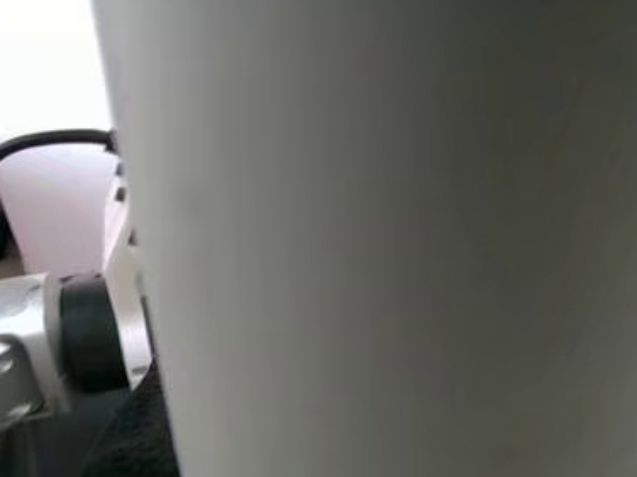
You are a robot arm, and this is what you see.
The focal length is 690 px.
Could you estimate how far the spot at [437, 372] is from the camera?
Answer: around 5.2 cm
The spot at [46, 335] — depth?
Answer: around 26.6 cm
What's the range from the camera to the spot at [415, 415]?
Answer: around 5.4 cm
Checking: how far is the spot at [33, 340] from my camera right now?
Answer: around 26.4 cm
